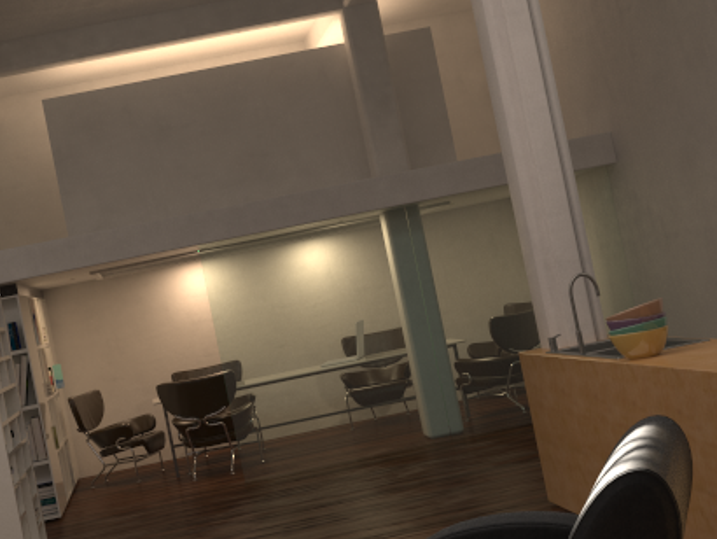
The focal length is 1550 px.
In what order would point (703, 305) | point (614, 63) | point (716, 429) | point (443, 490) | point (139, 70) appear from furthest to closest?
point (139, 70), point (614, 63), point (703, 305), point (443, 490), point (716, 429)

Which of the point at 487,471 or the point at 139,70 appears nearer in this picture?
the point at 487,471

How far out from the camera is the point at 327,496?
14.6 meters

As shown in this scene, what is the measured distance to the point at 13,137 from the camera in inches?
828

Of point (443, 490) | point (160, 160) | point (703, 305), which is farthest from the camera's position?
point (160, 160)

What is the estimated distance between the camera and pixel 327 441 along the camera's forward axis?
17.0m

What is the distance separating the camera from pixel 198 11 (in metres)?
17.5

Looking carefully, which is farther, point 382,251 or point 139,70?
point 139,70

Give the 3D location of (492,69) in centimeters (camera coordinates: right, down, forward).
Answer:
(98, -148, 1154)

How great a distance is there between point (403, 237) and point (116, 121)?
363 cm

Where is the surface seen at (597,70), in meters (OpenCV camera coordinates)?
(2.60, -2.18, 17.22)

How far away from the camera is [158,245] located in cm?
1645

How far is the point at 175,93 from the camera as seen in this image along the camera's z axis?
1798 cm

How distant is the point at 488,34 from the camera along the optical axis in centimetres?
1144

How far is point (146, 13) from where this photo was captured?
17.3 meters

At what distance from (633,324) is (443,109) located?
949 centimetres

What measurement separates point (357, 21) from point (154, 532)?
654 centimetres

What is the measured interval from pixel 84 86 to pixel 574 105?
694 cm

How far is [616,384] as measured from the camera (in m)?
9.47

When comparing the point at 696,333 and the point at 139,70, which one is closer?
the point at 696,333

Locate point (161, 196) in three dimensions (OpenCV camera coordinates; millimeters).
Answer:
(-2291, -845, 17928)

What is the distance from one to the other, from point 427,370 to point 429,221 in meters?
1.64

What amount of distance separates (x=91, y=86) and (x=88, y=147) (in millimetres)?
3600
